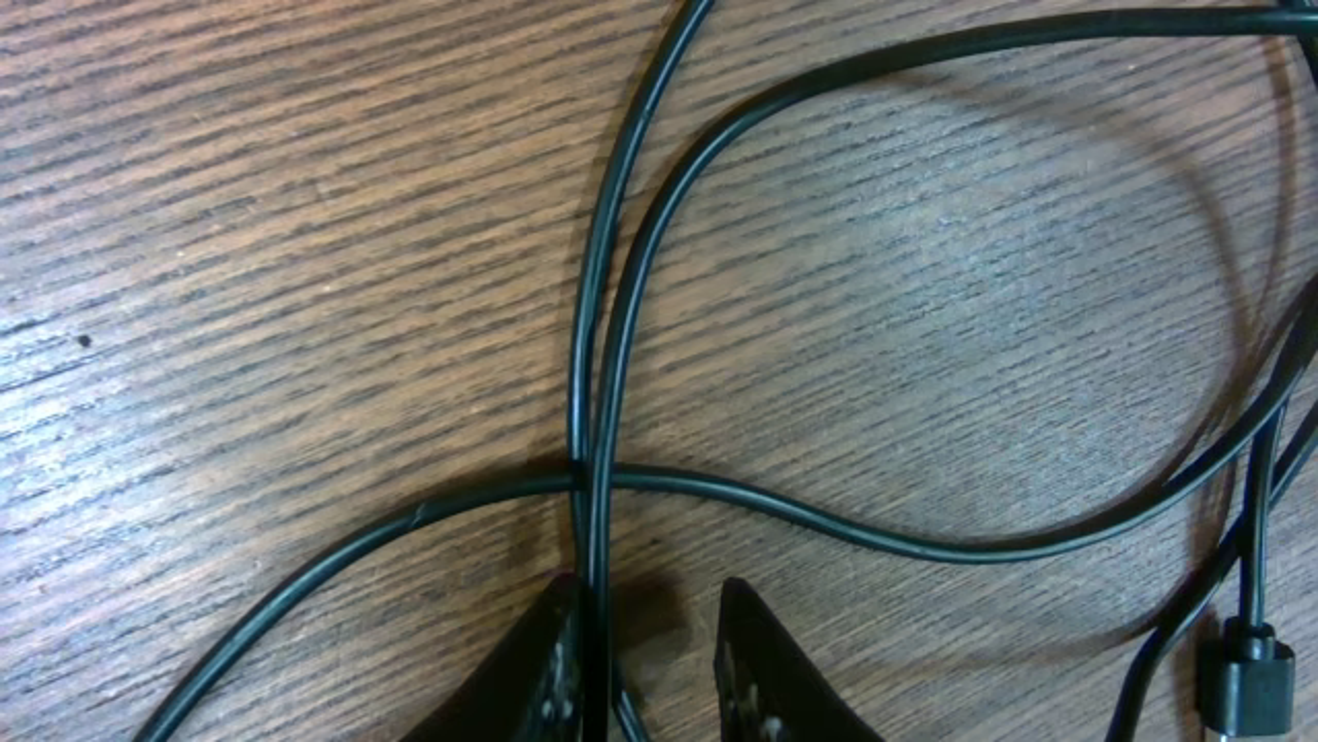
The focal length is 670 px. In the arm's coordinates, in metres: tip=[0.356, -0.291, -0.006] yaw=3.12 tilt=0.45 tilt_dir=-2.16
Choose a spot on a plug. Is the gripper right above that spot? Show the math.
Plug: at (1246, 660)
Spot straight below the gripper: (643, 591)
Gap right in the image ≈ 0.120 m
Gap up in the image ≈ -0.023 m
Image right, in the arm's axes = (cos(yaw), sin(yaw)) = (cos(3.12), sin(3.12)) = (-1.000, 0.022)
Image up, in the arm's axes = (-sin(yaw), cos(yaw)) = (-0.022, -1.000)
Move = gap right × image right + gap up × image up = 0.120 × (-1.000, 0.022) + (-0.023) × (-0.022, -1.000) = (-0.119, 0.026) m
Goal = tip + move = (0.356, -0.291) + (-0.119, 0.026) = (0.237, -0.265) m
Distance to move = √((-0.119)² + 0.026²) = 0.122 m
Lined up (within 0.02 m)? 0.122 ≥ 0.02, so no
